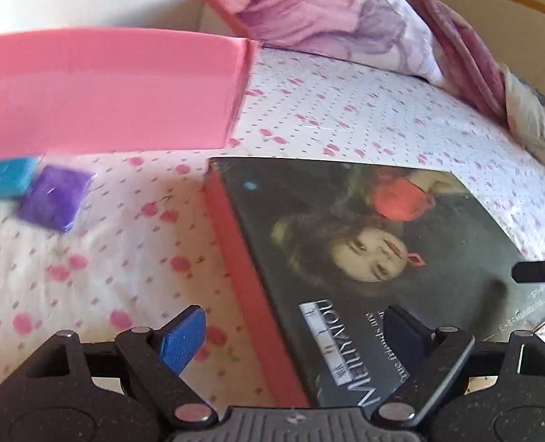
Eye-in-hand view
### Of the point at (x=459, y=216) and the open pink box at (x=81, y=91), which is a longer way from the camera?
the point at (x=459, y=216)

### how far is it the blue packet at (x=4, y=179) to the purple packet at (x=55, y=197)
1.8 inches

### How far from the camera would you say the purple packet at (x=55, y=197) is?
8.0 inches

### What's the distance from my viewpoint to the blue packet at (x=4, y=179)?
7.5 inches

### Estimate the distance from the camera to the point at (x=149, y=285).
7.6 inches

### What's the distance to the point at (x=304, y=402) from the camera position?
5.1 inches

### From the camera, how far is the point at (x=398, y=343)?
4.7 inches

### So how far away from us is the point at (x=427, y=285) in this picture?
7.4 inches

